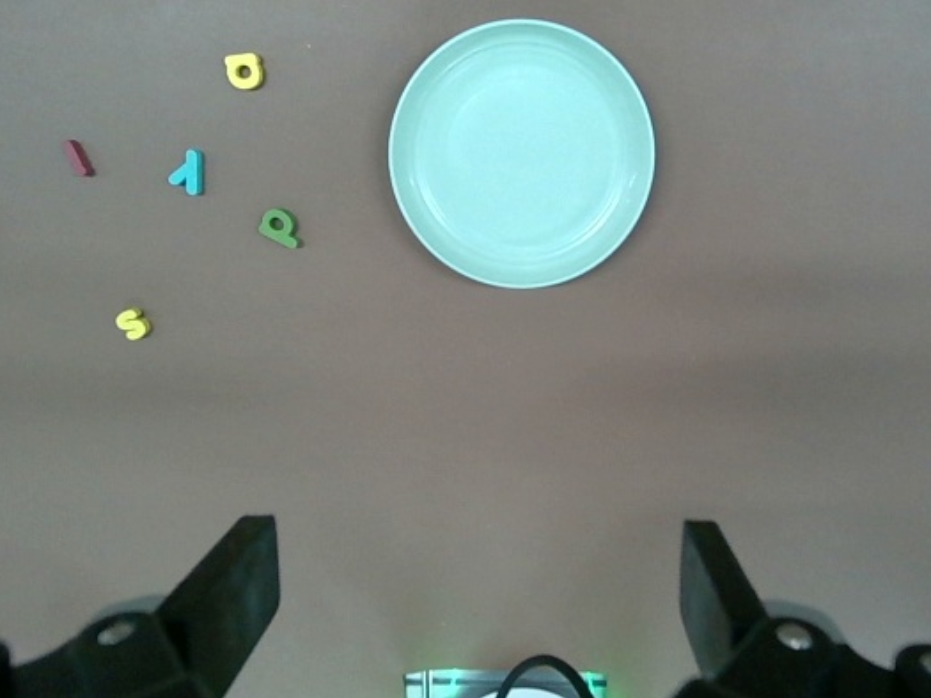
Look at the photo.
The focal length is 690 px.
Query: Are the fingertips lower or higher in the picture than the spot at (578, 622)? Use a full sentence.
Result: The fingertips are higher in the picture.
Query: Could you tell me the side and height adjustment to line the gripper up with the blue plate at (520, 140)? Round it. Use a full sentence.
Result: The planar move that aligns the end effector with the blue plate at (520, 140) is 1 cm to the right and 13 cm up.
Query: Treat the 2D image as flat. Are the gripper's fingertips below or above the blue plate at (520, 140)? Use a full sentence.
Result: In the 2D image, the gripper's fingertips are below the blue plate at (520, 140).
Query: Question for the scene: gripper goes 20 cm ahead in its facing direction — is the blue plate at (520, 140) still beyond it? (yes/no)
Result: Yes.
